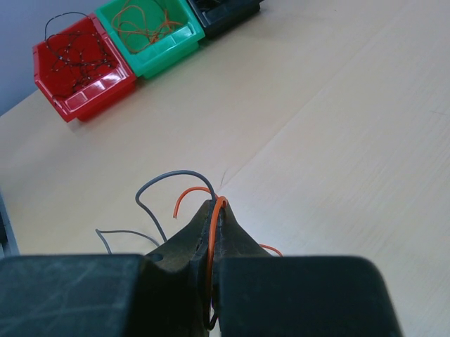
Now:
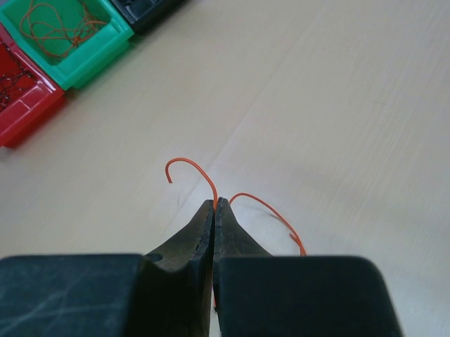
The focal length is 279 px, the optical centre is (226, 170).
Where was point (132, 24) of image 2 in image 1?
[205, 27]
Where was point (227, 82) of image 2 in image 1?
[284, 84]
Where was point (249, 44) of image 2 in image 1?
[310, 53]
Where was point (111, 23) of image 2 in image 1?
[187, 25]
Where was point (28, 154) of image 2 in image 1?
[95, 127]
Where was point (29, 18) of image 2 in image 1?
[119, 18]
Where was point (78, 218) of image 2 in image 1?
[128, 185]
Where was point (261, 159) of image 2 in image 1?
[307, 153]
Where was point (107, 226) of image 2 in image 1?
[153, 194]
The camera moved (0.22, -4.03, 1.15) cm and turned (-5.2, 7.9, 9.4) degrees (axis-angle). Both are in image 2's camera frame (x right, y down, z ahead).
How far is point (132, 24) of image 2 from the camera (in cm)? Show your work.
Same point in image 1: (205, 27)
Lens distortion: small
With the camera's turn undone = (205, 27) rotated by (5.2, -7.9, -9.4) degrees = (136, -2)
Parallax in y = -2 − 24 = -26 px
Pixels from centre = -2 − 170 = -172 px
Depth = (focal length × move down − pixels from centre × move ahead) / parallax = (279 × (-4.03) − (-172) × 1.15) / (-26) = (-1124.37 − (-197.8)) / (-26) = -926.57 / (-26) = 35.6 cm
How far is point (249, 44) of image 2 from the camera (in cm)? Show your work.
Same point in image 1: (310, 53)
Lens distortion: small
With the camera's turn undone = (310, 53) rotated by (5.2, -7.9, -9.4) degrees = (250, 16)
Parallax in y = 16 − 44 = -28 px
Pixels from centre = 16 − 170 = -154 px
Depth = (focal length × move down − pixels from centre × move ahead) / parallax = (279 × (-4.03) − (-154) × 1.15) / (-28) = (-1124.37 − (-177.1)) / (-28) = -947.27 / (-28) = 33.8 cm
